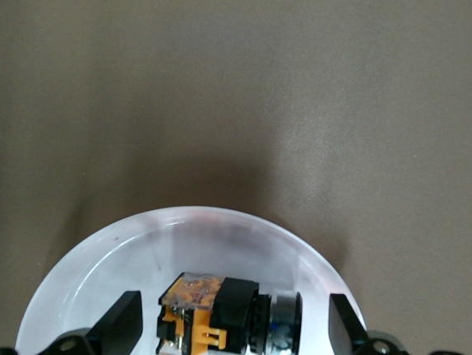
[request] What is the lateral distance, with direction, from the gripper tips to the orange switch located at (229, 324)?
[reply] left: 0.3 centimeters
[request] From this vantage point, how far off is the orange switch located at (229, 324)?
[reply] ~14.3 centimeters
